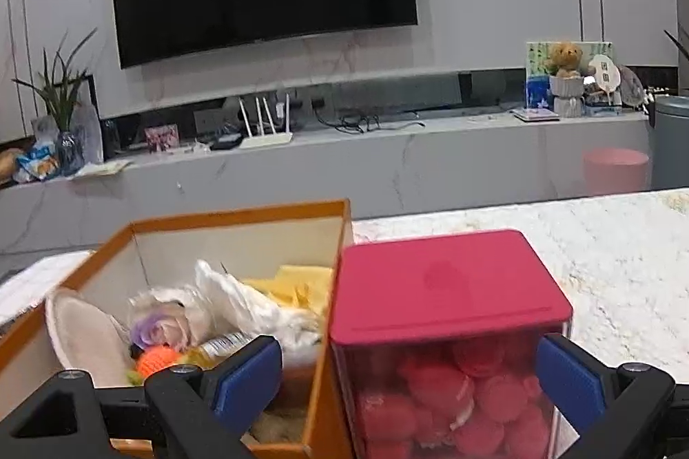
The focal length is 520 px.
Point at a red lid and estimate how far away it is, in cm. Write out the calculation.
Location: (466, 284)
Edge pixels: (336, 297), (551, 276)
Span in pixels = sqrt((551 - 336)^2 + (297 - 276)^2) = 216 px
True span: about 11.3 cm
Distance from the camera = focal length * true span / span in pixels = 520 * 11.3 / 216 = 27.2 cm
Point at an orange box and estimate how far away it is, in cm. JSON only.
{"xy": [148, 253], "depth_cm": 42.2}
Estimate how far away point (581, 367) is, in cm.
10.9
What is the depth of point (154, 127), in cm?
192.7
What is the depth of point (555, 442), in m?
0.267
